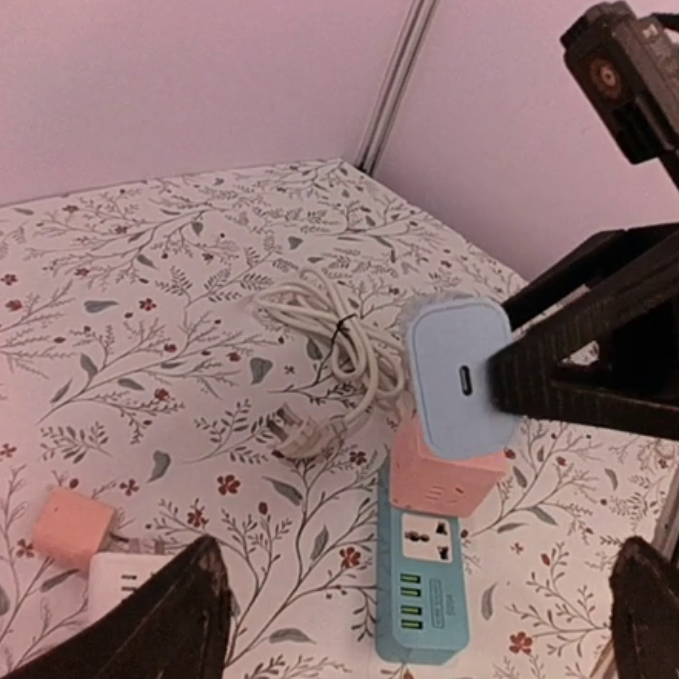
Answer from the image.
Reading the objects left to right like words in a sentence, does the blue power strip at [424, 625] come before or after the pink socket cube at [71, 531]? Answer: after
If the image were flipped left-to-right, on which side of the blue power strip at [424, 625] would the pink socket cube at [71, 531] be, left or right? Answer: right
